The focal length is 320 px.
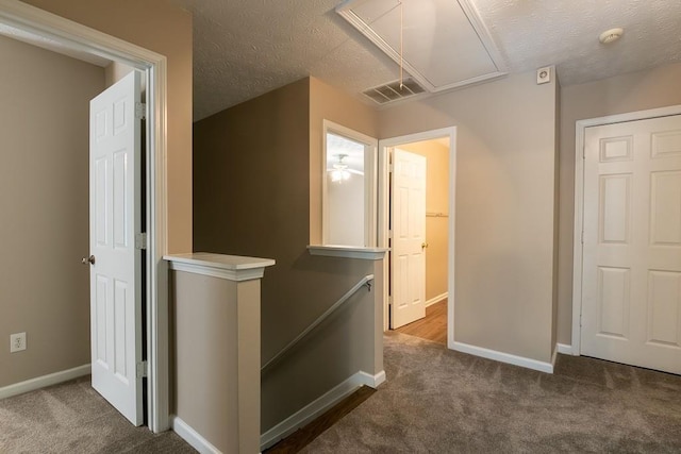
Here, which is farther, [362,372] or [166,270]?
[362,372]

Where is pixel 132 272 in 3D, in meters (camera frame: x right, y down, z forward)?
(-1.16, 0.25, 1.80)

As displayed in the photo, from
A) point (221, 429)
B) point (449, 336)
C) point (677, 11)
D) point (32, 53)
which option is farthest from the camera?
point (449, 336)

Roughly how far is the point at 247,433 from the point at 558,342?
2840 millimetres

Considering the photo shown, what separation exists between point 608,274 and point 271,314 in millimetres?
3024

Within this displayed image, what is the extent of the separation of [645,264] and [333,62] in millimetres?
2973

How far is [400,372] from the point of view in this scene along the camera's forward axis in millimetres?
2568

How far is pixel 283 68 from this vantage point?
2.62 metres

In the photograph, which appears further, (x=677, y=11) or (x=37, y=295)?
(x=37, y=295)

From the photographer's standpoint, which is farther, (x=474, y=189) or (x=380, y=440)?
(x=474, y=189)

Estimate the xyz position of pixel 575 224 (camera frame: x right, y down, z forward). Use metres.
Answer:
(2.09, -0.02, 2.88)

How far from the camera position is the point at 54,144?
2303 millimetres

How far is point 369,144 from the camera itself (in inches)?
136

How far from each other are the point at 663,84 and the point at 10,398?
5.17 metres

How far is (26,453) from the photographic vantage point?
1626 mm

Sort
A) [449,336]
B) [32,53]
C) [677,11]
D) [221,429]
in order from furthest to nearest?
[449,336] > [32,53] > [677,11] > [221,429]

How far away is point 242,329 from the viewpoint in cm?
142

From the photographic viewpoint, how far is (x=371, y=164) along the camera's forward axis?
3.48 m

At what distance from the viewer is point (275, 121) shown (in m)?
3.10

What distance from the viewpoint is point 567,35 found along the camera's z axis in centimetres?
210

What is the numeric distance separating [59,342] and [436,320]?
364 centimetres

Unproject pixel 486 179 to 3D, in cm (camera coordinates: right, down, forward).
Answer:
(128, -42, 284)

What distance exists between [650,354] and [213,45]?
13.4ft
